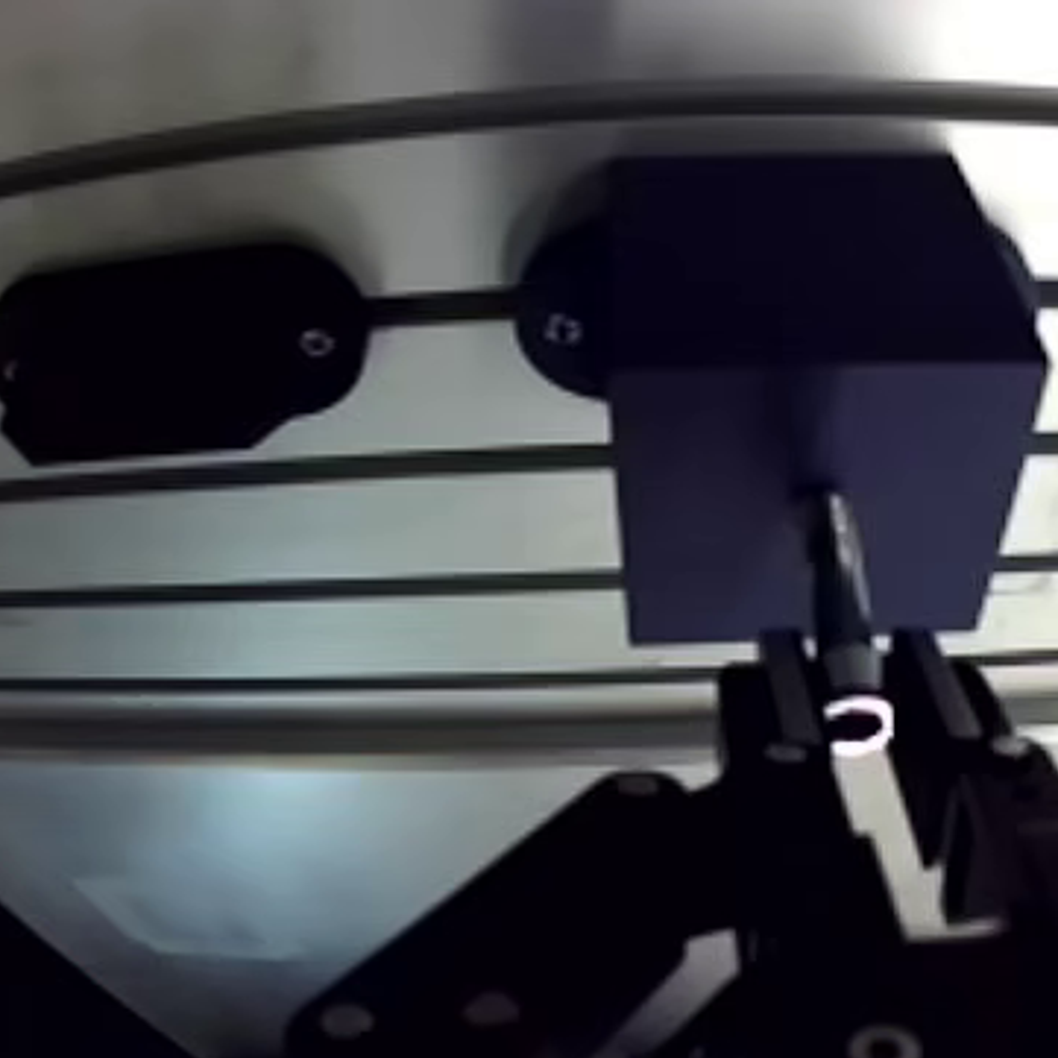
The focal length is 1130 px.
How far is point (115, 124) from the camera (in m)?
0.208
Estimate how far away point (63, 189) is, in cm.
22.0
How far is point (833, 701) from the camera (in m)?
0.164
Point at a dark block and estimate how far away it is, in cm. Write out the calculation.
Pixel: (822, 320)
Edges: (611, 401), (1039, 392)
Size in the image = √((1039 − 611)² + (401 − 392)²) = 428 px
Real size ≈ 7.2 cm
Distance from the camera = focal length × real size ÷ size in the image = 1130 × 7.2 ÷ 428 = 19.0 cm
